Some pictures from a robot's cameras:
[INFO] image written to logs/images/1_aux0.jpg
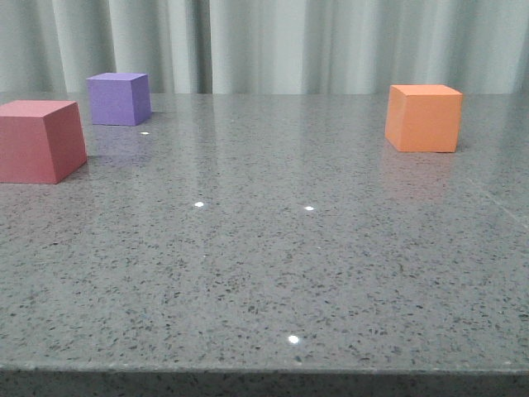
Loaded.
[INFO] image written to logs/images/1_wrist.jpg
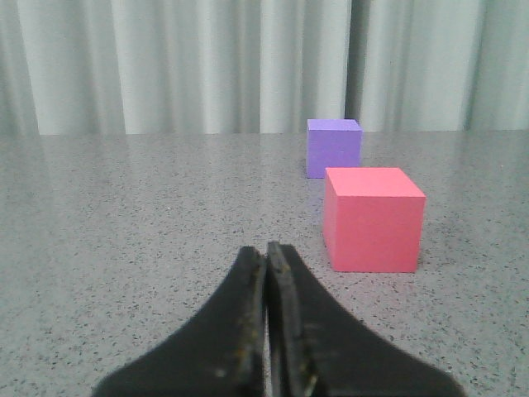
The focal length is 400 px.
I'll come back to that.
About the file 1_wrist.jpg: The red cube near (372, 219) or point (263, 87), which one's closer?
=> The red cube near (372, 219) is closer to the camera.
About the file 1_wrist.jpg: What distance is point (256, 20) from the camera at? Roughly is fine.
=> That's 66 cm.
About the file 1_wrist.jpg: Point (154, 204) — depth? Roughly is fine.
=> It's about 42 cm away.
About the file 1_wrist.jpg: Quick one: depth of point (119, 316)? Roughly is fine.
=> 25 cm.
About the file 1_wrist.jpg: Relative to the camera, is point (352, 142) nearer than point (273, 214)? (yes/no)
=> no
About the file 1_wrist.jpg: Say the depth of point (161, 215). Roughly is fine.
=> About 39 cm.
